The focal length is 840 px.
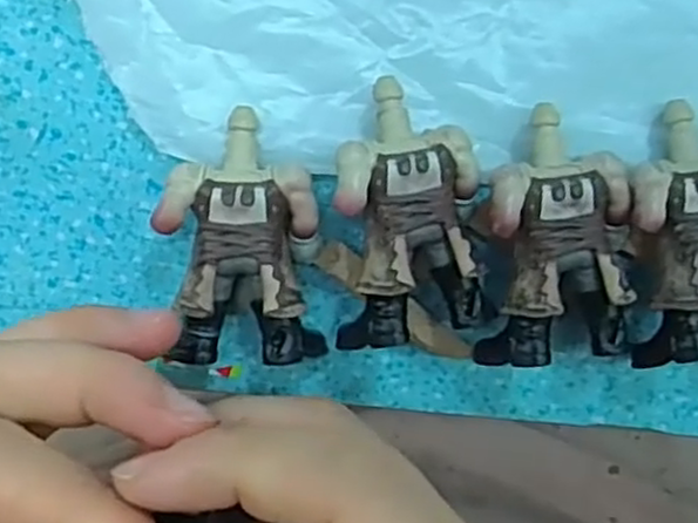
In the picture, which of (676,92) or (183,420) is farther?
(676,92)

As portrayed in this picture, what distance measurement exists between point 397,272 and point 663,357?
0.067m

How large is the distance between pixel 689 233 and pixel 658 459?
222 millimetres

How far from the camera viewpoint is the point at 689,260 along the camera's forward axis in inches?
7.50

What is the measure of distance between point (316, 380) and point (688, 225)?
0.322 ft

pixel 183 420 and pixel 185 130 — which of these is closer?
pixel 183 420

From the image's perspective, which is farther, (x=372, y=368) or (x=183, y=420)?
(x=372, y=368)

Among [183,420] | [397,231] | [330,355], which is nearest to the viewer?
[183,420]

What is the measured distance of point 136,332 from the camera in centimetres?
17.8

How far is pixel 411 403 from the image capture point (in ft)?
0.712

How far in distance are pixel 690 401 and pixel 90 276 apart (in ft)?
0.517

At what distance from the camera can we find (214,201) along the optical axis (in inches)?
7.59

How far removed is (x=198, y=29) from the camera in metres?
0.201

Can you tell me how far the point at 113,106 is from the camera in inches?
8.12

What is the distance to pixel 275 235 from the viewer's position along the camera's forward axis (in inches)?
7.71

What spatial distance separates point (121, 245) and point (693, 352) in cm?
14.1

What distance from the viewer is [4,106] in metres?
0.204

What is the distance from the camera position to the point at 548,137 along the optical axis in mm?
196

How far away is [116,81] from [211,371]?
0.076 metres

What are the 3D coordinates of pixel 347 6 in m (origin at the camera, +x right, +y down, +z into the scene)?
(0.000, -0.061, 0.201)

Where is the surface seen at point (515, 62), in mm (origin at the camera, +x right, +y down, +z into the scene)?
(41, -48, 204)

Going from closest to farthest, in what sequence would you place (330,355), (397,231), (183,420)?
(183,420) < (397,231) < (330,355)

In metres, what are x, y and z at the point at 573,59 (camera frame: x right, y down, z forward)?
(0.055, -0.049, 0.203)
